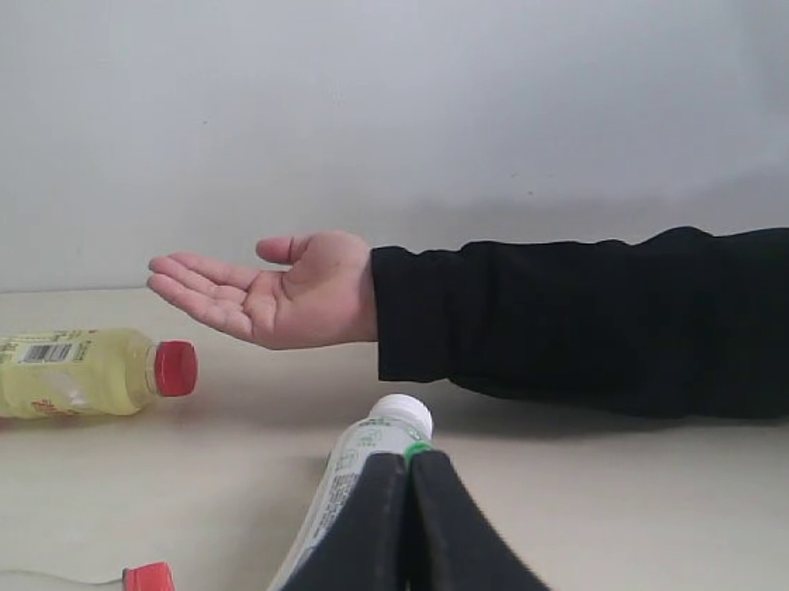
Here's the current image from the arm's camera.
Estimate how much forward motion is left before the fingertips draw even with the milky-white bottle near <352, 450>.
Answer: 213 mm or so.
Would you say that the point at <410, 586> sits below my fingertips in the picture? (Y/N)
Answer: Y.
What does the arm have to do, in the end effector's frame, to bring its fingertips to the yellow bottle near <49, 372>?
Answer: The fingertips will meet the yellow bottle near <49, 372> after a gripper-frame move of 237 mm to the left, 133 mm down and 336 mm forward.
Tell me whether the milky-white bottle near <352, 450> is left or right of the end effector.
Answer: Confirmed: left.
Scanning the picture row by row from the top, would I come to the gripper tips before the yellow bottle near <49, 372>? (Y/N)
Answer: N.
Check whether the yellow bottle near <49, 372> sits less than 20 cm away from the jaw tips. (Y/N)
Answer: N.
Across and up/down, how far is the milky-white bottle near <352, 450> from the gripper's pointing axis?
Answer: Shift 24 mm to the left and 122 mm down.
